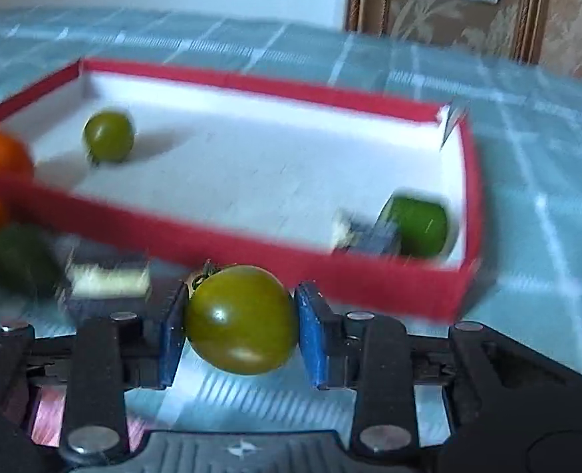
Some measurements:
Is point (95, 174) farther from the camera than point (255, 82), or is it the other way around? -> point (255, 82)
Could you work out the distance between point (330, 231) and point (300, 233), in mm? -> 17
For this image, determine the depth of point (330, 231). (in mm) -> 277
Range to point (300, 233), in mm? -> 273
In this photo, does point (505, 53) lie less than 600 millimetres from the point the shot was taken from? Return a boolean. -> false
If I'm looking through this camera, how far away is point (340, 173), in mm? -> 327
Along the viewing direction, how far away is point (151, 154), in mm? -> 325
